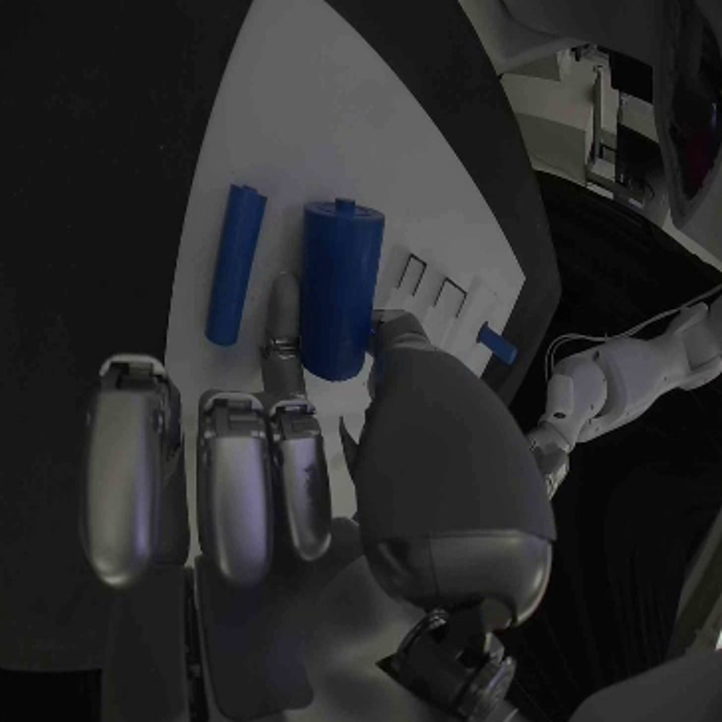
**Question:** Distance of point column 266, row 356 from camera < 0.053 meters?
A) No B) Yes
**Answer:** A) No

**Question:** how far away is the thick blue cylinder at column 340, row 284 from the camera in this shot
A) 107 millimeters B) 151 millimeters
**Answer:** A) 107 millimeters

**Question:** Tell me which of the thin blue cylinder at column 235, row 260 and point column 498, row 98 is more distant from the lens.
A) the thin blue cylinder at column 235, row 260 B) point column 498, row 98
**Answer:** B) point column 498, row 98

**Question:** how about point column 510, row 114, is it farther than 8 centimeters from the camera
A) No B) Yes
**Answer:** B) Yes

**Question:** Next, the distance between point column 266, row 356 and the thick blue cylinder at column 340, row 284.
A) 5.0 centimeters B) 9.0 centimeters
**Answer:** A) 5.0 centimeters

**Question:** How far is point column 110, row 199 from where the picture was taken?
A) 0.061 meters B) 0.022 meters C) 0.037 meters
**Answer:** A) 0.061 meters

